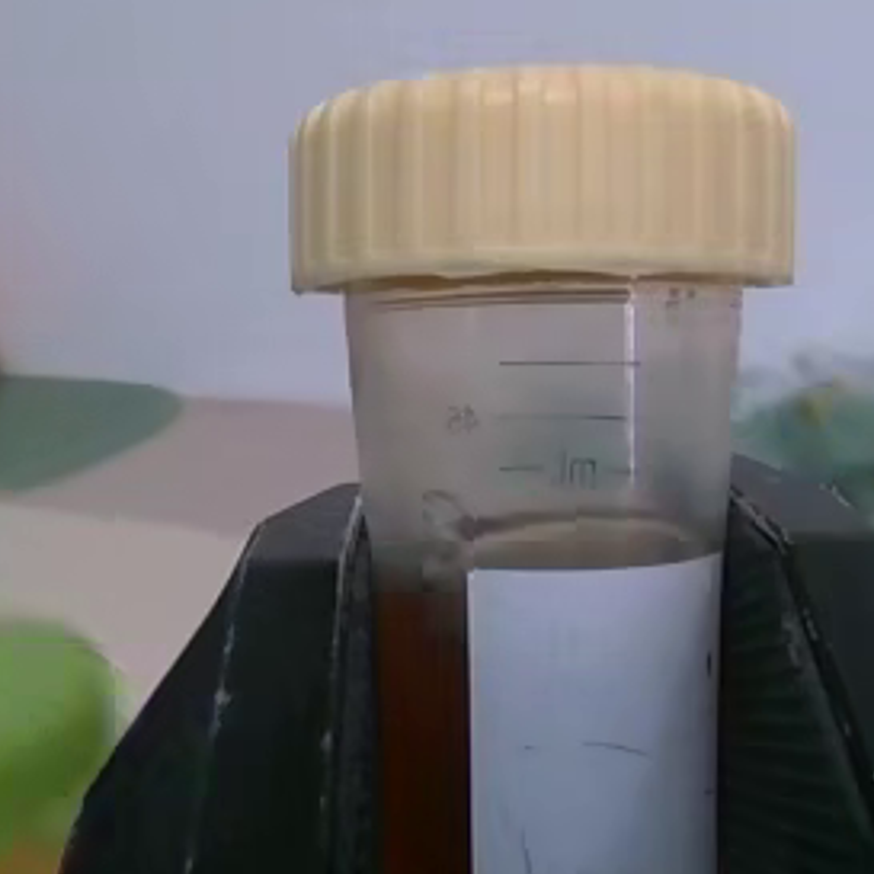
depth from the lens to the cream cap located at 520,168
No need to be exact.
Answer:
That's 7cm.
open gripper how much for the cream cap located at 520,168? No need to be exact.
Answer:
Around 1cm across.
